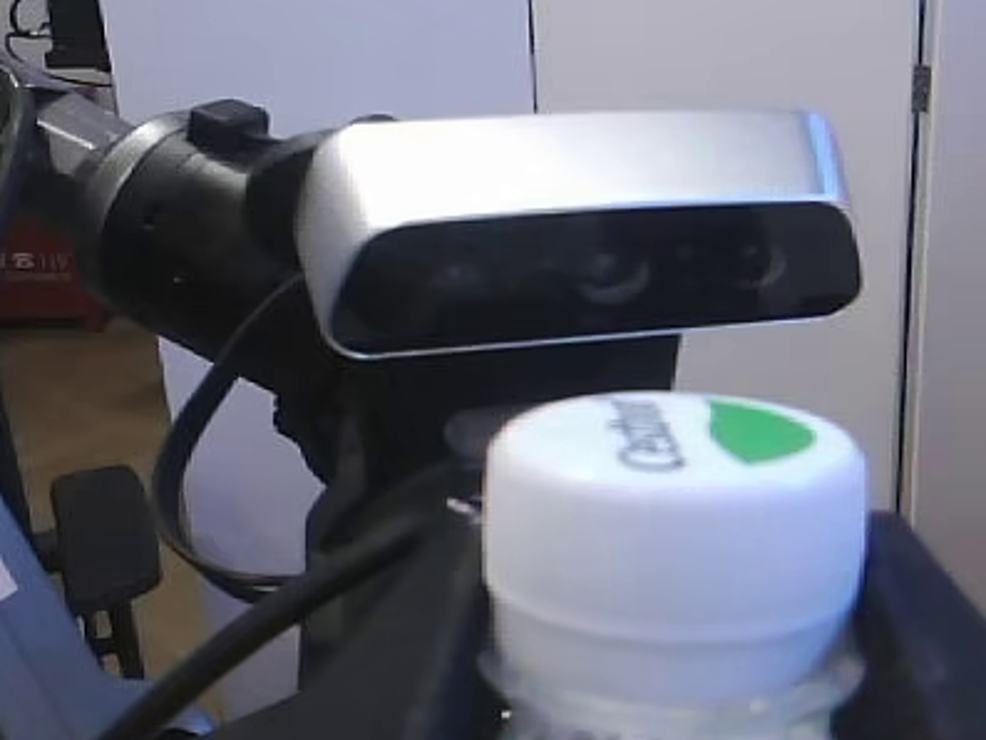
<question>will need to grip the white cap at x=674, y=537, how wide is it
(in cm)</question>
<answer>approximately 3.0 cm</answer>
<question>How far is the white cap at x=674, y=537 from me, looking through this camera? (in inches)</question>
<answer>approximately 3.5 in</answer>
